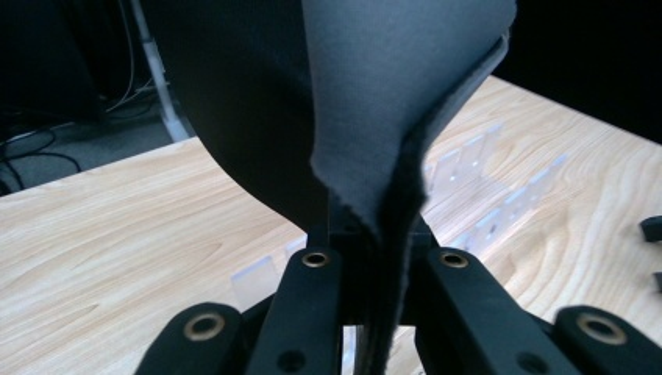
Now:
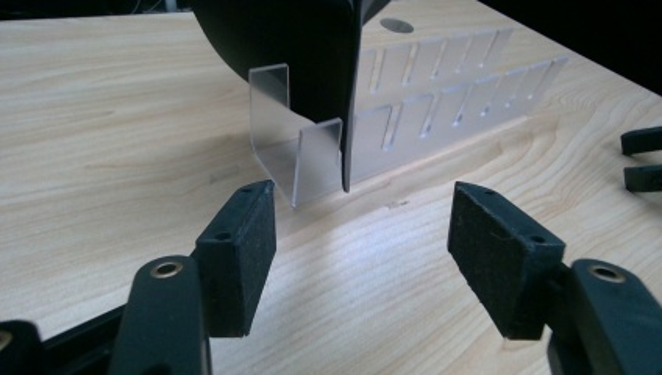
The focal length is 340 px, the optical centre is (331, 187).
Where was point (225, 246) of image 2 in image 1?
on the gripper
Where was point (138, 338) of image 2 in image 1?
on the gripper
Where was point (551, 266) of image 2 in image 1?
on the gripper
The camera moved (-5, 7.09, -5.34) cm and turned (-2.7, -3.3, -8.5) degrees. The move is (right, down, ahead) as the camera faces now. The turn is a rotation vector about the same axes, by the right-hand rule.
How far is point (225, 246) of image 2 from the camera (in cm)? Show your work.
Same point in image 1: it moves with the camera, so can't triangulate
Estimated depth ≈ 7.4 cm
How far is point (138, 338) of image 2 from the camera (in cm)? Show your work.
Same point in image 1: it moves with the camera, so can't triangulate
Estimated depth ≈ 5.3 cm
